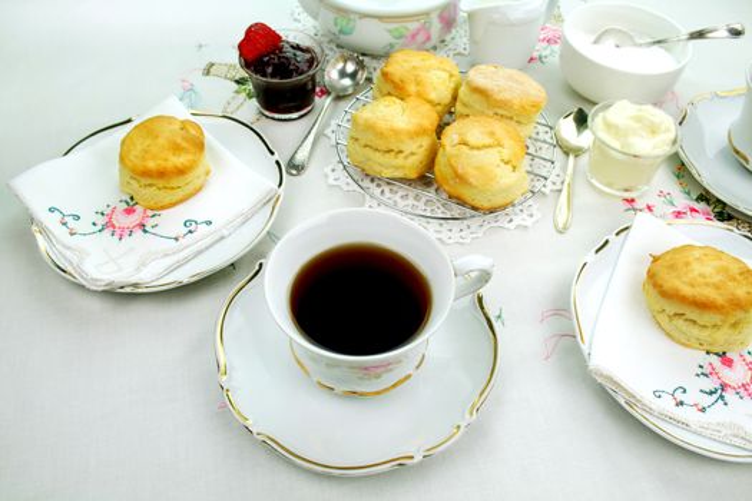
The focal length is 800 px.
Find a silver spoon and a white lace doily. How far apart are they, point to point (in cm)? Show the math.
Silver spoon: pixel (696, 35), depth: about 56.6 cm
White lace doily: pixel (416, 201), depth: about 53.6 cm
Offset in the image plane: about 23.2 cm
Depth offset = 56.6 - 53.6 = 3.0 cm
Total distance = sqrt(offset in the image plane^2 + depth offset^2) = sqrt(23.2^2 + 3.0^2) = 23.4 cm
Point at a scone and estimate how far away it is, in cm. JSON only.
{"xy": [164, 162], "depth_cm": 49.1}
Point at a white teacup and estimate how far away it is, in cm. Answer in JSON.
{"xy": [404, 246], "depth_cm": 42.5}
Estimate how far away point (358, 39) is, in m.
0.612
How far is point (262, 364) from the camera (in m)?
0.434
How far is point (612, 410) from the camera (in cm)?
44.8
